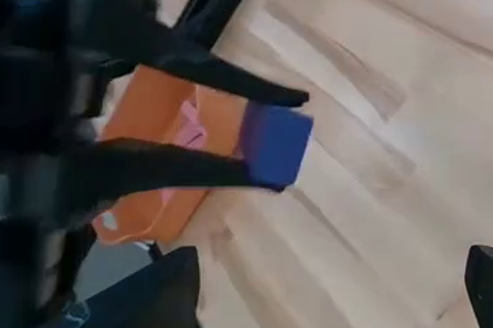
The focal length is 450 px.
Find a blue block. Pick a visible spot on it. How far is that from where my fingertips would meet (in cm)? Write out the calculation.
Where the fingertips would meet: at (344, 269), depth ≈ 10.9 cm
Blue block: at (278, 128), depth ≈ 14.5 cm
Forward = object depth - fingertip depth = 14.5 - 10.9 = 3.6 cm
Right of the fingertips ≈ -1.8 cm
Down from the fingertips ≈ -4.0 cm
Straight-line distance = √(forward² + right² + down²) = √(3.6² + (-1.8)² + (-4.0)²) = 5.7 cm
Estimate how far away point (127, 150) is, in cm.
15.5
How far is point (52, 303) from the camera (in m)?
0.17
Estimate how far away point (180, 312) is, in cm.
9.2
